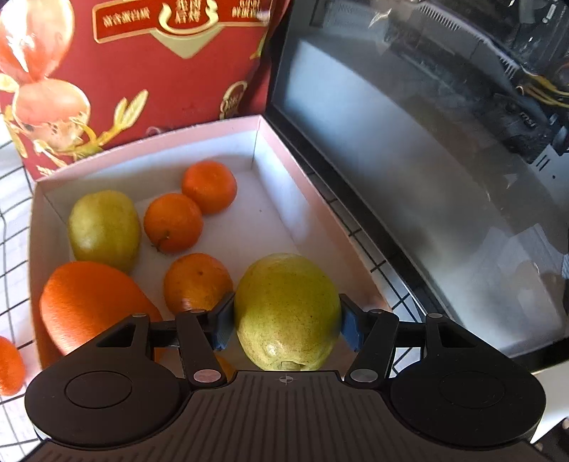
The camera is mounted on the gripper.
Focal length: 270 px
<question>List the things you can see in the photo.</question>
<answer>There is an open box of assorted fruit, a red and gold decorated item, a grey bin, a checked cloth and a black gripper.</answer>
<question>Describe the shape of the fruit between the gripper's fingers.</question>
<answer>It is roughly round.</answer>
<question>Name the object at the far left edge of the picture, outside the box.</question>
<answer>A small orange citrus fruit</answer>
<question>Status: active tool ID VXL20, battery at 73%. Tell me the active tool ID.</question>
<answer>VXL20</answer>
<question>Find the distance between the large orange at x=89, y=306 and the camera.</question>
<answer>4.0 in</answer>
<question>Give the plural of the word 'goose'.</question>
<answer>Geese</answer>
